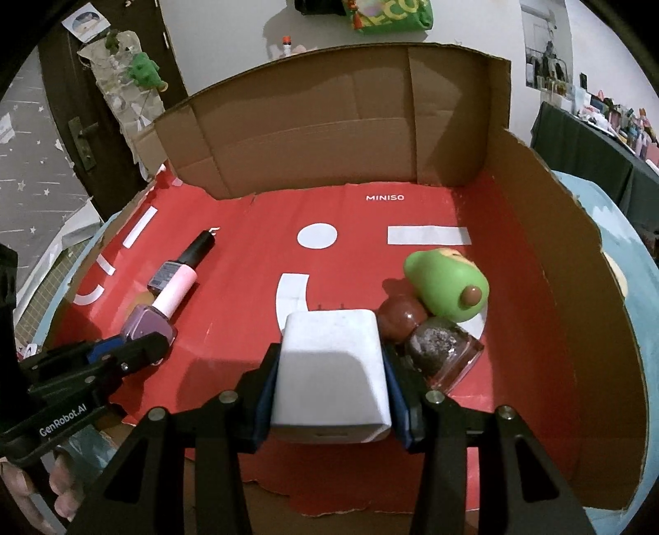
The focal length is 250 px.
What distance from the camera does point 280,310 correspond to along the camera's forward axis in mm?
157

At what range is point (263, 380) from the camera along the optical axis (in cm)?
8.7

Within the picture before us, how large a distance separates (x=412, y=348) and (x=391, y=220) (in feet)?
0.409

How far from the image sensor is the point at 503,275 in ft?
0.443

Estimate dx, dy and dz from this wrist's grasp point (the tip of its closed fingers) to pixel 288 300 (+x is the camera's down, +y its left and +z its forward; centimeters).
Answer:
(-2.7, 2.8, 3.2)

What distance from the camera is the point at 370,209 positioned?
211 millimetres

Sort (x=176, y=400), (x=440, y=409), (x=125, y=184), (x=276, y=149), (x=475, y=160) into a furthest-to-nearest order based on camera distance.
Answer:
(x=125, y=184) > (x=276, y=149) > (x=475, y=160) > (x=176, y=400) > (x=440, y=409)

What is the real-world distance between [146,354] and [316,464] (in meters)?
0.121

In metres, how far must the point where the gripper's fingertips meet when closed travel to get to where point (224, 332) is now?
0.075

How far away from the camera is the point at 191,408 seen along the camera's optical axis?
0.122m

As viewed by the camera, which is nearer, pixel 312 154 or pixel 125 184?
pixel 312 154

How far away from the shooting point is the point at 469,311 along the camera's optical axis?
4.20 inches

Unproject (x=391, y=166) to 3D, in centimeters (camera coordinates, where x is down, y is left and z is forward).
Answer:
(-11.2, -5.8, 21.4)

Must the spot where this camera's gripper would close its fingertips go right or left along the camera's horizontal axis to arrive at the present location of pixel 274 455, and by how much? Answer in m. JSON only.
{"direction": "left", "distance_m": 0.028}

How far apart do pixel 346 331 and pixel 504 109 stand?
0.199 metres

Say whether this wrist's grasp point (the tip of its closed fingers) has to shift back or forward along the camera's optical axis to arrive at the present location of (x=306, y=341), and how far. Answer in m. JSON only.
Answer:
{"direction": "back", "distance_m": 0.024}

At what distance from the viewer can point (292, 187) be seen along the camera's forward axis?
25.3 cm

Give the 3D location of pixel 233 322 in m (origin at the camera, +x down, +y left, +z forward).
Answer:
(0.024, 0.064, 0.158)

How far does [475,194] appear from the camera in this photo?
0.627 ft

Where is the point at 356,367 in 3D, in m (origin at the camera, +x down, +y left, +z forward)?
(0.032, -0.010, 0.093)

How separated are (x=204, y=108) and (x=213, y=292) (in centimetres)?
18.9

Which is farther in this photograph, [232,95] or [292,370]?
[232,95]

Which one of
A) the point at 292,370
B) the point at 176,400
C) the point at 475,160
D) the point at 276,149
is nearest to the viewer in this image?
the point at 292,370

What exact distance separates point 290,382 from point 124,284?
0.211 metres

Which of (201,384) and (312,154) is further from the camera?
(312,154)

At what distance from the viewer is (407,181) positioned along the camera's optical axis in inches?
8.77

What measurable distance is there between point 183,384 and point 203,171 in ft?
0.776
